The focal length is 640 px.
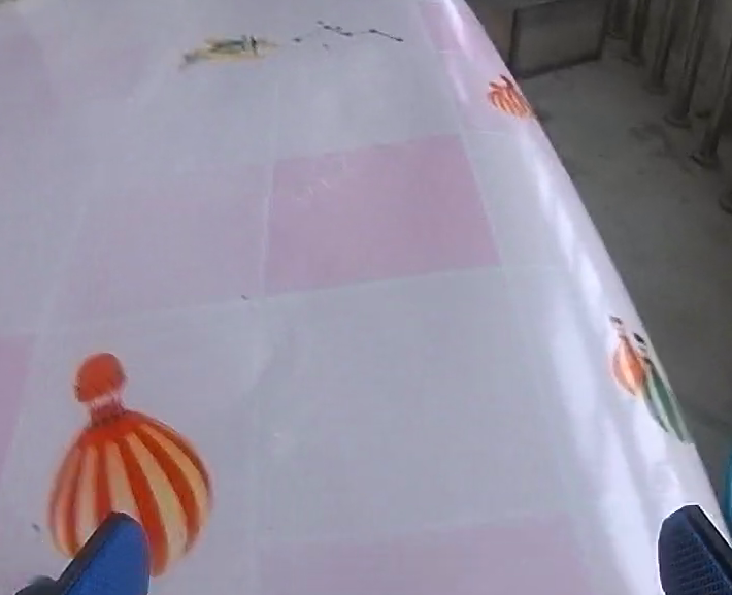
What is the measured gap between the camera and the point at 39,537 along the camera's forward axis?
0.181 meters

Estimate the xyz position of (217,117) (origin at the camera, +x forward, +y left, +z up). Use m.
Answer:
(0.352, 0.087, 0.105)

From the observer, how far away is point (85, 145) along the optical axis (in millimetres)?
349

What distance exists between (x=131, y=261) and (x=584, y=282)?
19.6 cm

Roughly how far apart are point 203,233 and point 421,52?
0.205 m

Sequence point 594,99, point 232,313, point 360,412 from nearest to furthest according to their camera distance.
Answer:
point 360,412 → point 232,313 → point 594,99

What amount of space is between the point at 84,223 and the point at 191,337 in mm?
109

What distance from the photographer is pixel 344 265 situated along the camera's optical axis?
0.843ft

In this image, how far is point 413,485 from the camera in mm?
189

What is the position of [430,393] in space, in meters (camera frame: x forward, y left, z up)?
(0.212, -0.022, -0.032)

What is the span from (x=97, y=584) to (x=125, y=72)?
41.4cm

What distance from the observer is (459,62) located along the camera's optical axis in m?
0.385

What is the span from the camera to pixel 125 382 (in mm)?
224

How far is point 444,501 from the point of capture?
0.605 ft

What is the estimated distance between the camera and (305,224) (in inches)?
10.90

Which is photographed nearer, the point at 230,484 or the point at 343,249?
the point at 230,484

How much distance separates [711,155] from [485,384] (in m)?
1.137

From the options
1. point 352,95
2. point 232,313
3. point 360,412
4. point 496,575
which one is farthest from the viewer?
point 352,95

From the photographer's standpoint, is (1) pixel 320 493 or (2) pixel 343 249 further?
(2) pixel 343 249

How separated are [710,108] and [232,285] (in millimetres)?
1229

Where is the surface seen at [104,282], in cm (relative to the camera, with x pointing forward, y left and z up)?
(26.3, 11.5, 0.8)

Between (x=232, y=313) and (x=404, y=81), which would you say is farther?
(x=404, y=81)

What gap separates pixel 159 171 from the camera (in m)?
0.318
